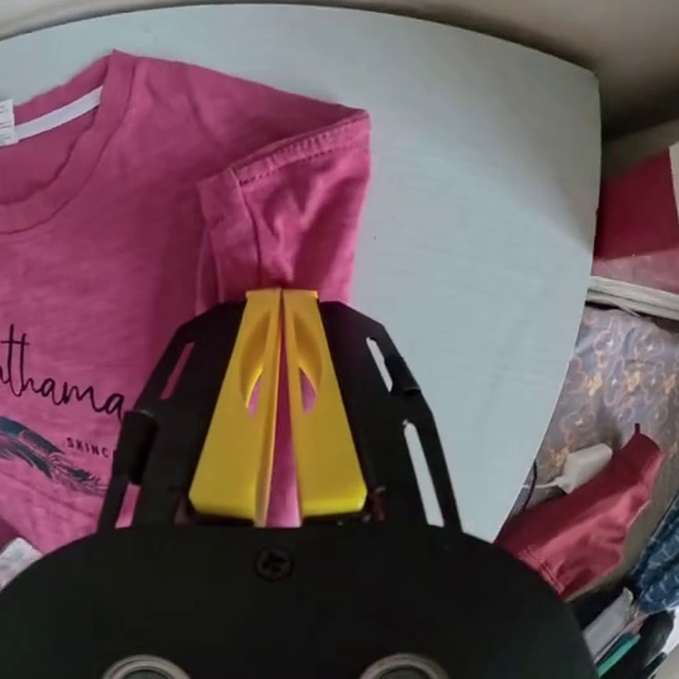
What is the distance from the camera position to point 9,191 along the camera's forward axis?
16.8 centimetres

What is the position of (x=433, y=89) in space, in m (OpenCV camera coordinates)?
(0.065, -0.150, 0.180)

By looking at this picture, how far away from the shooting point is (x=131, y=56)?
0.153m

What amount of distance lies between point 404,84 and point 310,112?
0.063 meters

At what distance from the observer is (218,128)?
6.78 inches

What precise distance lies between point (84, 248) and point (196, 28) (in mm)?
170

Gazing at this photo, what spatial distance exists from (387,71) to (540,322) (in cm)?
19.0

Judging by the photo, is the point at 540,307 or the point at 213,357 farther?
the point at 540,307

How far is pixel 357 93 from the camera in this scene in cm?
18.0

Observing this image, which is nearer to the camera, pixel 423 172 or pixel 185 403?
pixel 185 403

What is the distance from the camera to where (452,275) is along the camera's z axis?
0.214 metres

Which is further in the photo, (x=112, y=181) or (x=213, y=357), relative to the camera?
(x=112, y=181)

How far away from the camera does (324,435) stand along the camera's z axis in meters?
0.075

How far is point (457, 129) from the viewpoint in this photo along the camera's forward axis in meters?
0.188

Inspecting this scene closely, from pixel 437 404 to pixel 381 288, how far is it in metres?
0.088

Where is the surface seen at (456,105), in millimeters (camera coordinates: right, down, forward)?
(79, -140, 184)

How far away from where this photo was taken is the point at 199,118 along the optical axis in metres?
0.169

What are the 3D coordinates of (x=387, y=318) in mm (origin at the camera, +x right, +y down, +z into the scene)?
(30, -12, 218)

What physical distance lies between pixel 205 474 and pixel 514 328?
21.8 cm

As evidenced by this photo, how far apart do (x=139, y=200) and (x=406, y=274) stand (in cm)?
17.2

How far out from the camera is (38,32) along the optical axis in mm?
143
